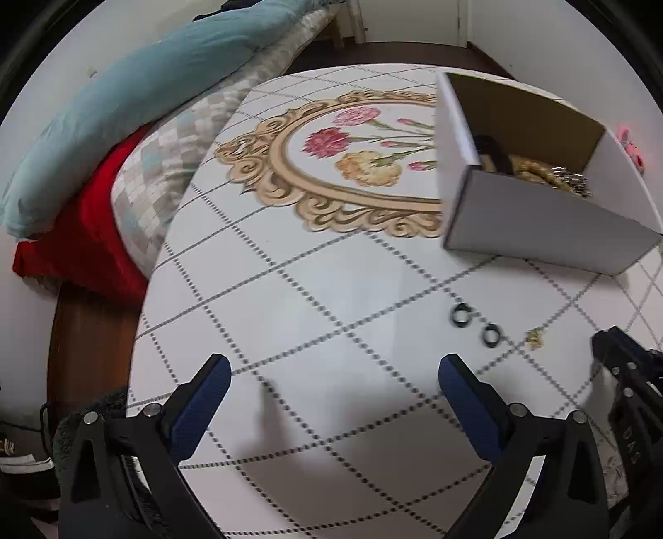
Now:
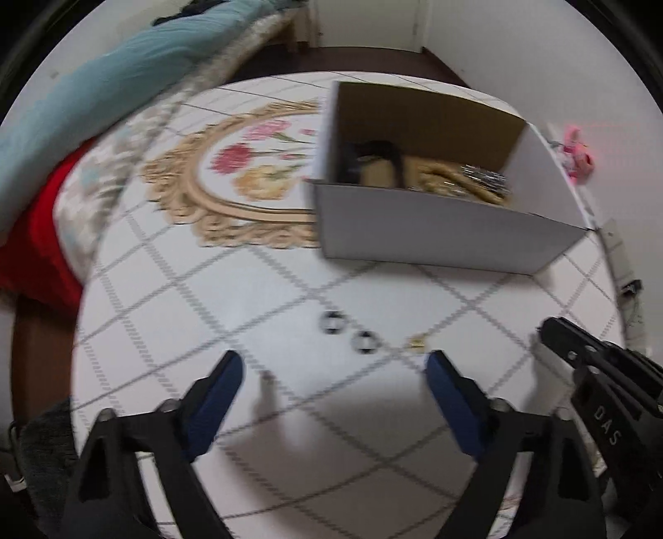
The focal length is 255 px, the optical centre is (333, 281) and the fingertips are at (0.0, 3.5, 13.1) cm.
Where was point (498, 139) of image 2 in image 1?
[581, 141]
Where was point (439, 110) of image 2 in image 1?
[530, 109]
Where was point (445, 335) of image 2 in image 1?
[554, 330]
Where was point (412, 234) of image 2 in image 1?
[538, 230]
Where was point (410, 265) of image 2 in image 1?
[523, 260]
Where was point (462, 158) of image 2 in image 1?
[550, 158]
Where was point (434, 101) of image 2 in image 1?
[525, 99]
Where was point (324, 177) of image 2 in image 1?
[477, 164]
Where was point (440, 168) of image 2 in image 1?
[535, 166]
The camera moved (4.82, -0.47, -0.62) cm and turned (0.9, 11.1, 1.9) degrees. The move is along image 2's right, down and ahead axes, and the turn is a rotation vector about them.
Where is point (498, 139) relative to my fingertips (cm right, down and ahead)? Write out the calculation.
In image 1: (581, 141)
Lens distortion: too large to triangulate
Depth ≈ 16.8 cm
Right of the camera ≈ 15.0 cm
Down from the camera ≈ -12.9 cm
Offset = (right, down, depth) − fingertips = (15.0, -12.9, 16.8) − (0.0, 3.5, 13.1) = (15.0, -16.4, 3.7) cm
Is that point where the fingertips would close? no
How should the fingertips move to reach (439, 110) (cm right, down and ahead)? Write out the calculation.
In image 1: (530, 109)
Lens distortion: too large to triangulate
Depth ≈ 16.0 cm
Right of the camera ≈ 8.6 cm
Down from the camera ≈ -13.9 cm
Offset = (right, down, depth) − fingertips = (8.6, -13.9, 16.0) − (0.0, 3.5, 13.1) = (8.6, -17.4, 2.9) cm
Is that point where the fingertips would close? no
